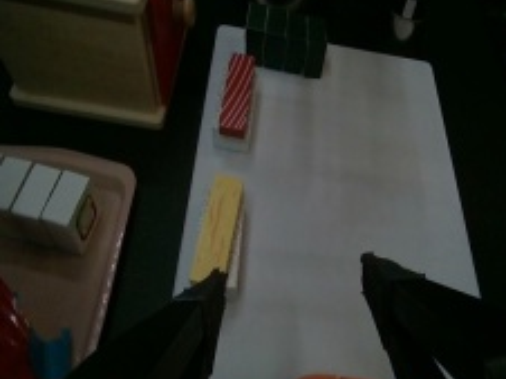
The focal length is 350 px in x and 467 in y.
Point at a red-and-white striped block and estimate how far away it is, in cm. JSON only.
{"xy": [233, 117], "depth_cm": 31.5}
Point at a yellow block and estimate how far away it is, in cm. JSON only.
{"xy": [216, 241], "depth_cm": 26.3}
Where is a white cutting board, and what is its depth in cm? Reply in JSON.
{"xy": [348, 162], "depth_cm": 35.0}
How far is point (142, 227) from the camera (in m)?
0.294
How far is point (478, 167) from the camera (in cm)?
37.3
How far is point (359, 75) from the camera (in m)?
0.404
